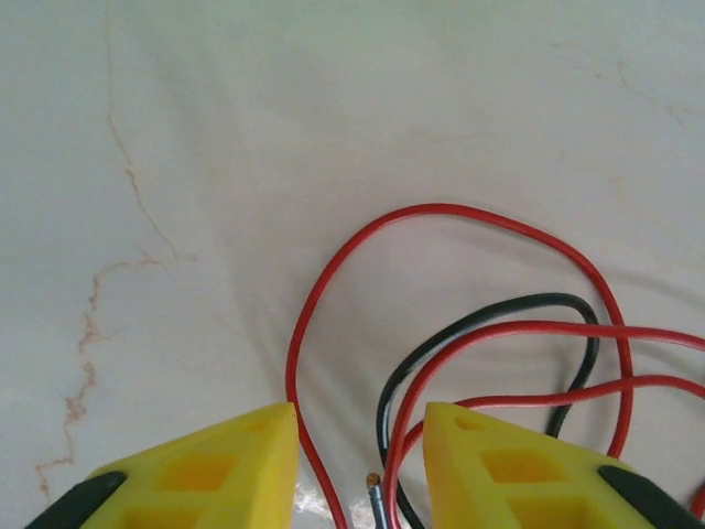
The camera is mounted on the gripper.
Guess how far the point at (556,109) is from the lens. (in millimetres)
134 millimetres.
Depth to the point at (314,263), please. (in millimetres)
132 millimetres.
does the point at (386,198) sit further than 76 millimetres away from the lens
Return a boolean.
True
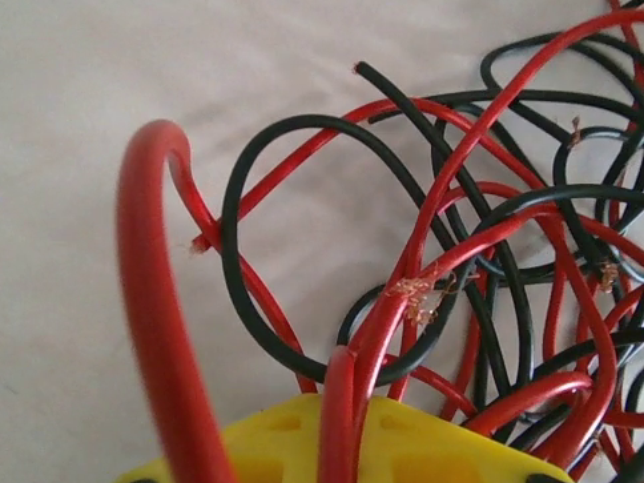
Guess how far the point at (504,128) is from the lens. (in millimetres)
160 millimetres.
Depth to the point at (9,229), please. (in millimetres)
125 millimetres.
does the point at (345,196) sit further than 300 millimetres away from the lens
Return a boolean.
False
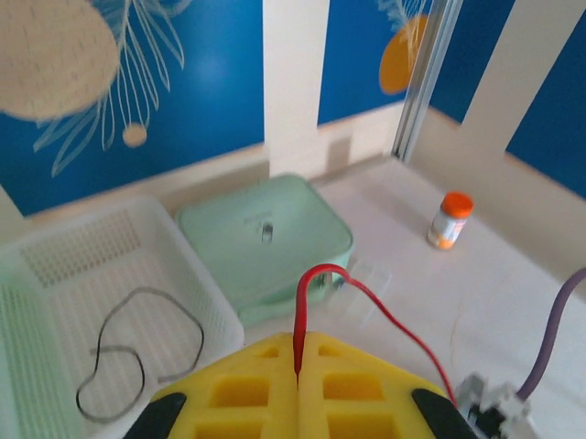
Guess how far the point at (524,343) is from the lens. (in millimetres)
572 millimetres.
Depth to the point at (79,367), please. (in millimetres)
509 millimetres.
does the point at (474,216) sit further than 1000 millimetres away from the lens
Return a boolean.
False
